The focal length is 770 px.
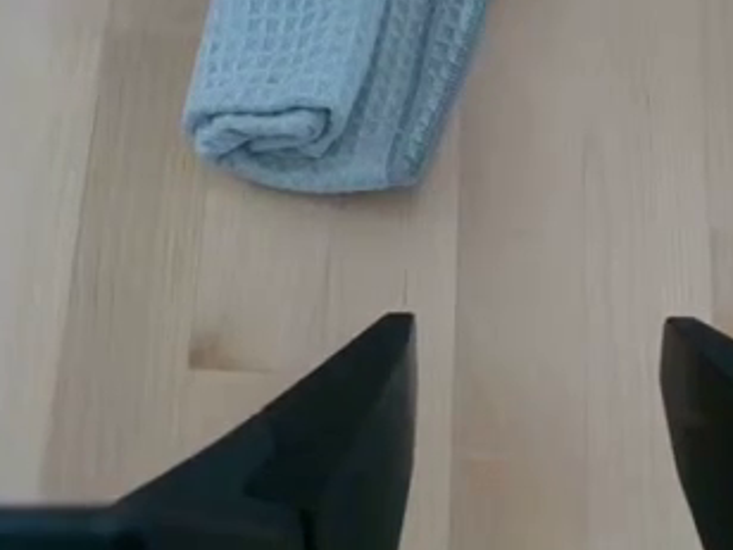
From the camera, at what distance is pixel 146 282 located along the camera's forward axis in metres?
0.291

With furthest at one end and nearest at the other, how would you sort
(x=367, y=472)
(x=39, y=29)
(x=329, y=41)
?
1. (x=39, y=29)
2. (x=329, y=41)
3. (x=367, y=472)

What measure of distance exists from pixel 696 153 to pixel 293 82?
148mm

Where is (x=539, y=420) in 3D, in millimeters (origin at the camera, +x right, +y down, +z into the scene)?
(60, 50, 264)

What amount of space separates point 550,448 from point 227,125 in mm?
155

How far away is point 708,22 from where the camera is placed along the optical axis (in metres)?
0.283

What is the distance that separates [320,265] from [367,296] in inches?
0.82

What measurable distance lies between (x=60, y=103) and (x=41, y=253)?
5.9 cm

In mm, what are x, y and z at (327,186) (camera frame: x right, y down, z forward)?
(-13, -31, 278)

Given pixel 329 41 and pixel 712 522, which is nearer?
pixel 712 522

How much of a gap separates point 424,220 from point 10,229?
15.2 centimetres

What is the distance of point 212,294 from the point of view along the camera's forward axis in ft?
0.942

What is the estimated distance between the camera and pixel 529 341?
0.883ft

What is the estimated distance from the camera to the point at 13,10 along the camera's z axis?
32.1cm

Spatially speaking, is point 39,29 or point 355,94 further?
point 39,29

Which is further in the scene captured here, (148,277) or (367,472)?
(148,277)

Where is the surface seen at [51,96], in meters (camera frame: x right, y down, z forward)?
(-0.119, -0.069, 0.311)

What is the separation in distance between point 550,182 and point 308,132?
0.089 metres

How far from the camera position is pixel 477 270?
276mm

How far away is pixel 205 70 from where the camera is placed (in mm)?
272

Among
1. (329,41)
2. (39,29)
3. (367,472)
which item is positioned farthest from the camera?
(39,29)

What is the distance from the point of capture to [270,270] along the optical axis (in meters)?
0.286

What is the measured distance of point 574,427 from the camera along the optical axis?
0.262 metres
